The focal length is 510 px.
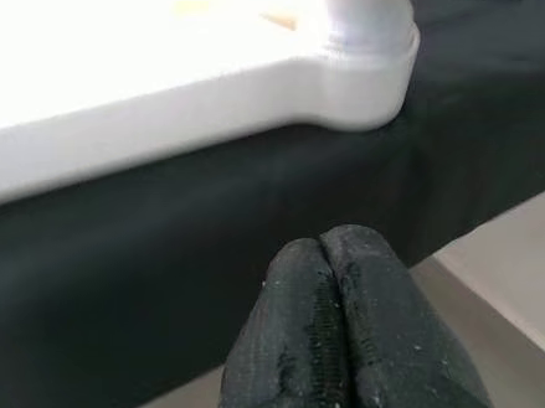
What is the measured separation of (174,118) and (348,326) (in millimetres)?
170

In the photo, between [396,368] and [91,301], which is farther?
[91,301]

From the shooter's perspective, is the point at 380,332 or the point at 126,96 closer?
the point at 380,332

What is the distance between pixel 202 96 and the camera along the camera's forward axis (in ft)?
0.725

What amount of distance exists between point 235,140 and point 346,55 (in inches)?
2.65

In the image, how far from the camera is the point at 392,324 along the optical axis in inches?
2.60

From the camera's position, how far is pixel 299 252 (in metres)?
0.083

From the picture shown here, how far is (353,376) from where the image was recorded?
0.063 meters

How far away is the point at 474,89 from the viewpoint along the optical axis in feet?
0.938

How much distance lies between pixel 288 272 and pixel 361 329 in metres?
0.016

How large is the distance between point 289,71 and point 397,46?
5.2 centimetres

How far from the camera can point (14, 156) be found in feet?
0.670

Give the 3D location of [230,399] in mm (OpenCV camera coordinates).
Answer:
(-5, 25, 65)

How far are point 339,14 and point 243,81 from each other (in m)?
0.053

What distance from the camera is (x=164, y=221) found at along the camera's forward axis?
222 mm

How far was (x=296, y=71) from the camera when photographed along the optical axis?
23.1 centimetres

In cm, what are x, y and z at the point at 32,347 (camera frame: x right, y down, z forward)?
(-10.0, 6.0, 21.4)

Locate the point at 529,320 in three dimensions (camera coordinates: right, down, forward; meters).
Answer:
(0.475, 0.216, 0.917)

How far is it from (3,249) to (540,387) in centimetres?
92.6

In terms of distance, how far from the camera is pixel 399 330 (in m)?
0.065

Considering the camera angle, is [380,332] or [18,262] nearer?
[380,332]
